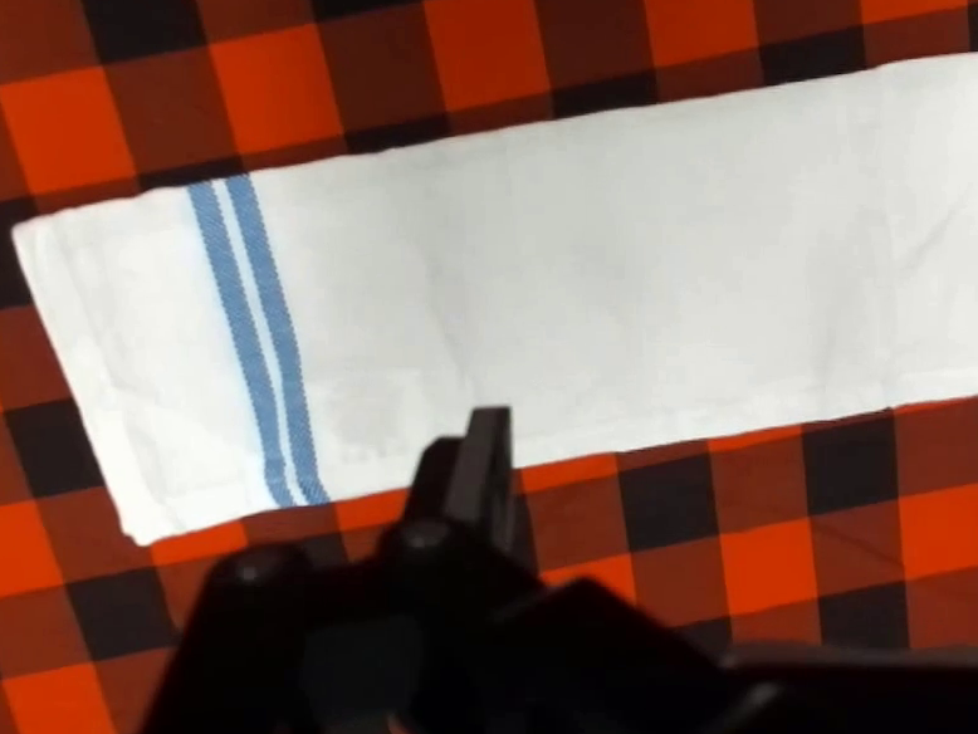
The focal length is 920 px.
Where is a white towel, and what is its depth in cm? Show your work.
Position in the image: (945, 226)
Edges: (698, 101), (750, 429)
Apparent span = √((750 - 698)² + (429 - 101)²) = 332 px
True span ≈ 13.5 cm
Distance = focal length · true span / apparent span = 920 · 13.5 / 332 = 37.4 cm
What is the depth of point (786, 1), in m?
0.345
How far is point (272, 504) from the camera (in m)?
0.391
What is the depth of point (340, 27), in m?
0.339
